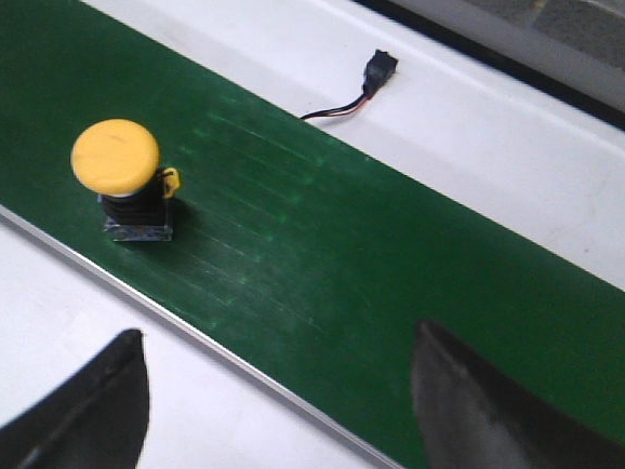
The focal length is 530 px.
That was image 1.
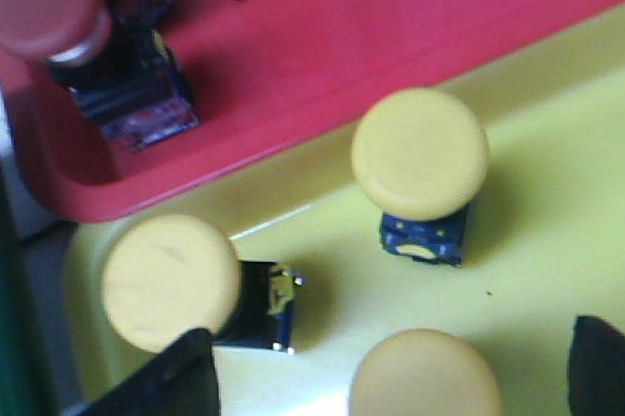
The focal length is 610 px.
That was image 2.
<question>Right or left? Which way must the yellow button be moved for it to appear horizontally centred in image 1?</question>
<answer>right</answer>
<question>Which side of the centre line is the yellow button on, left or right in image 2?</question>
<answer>right</answer>
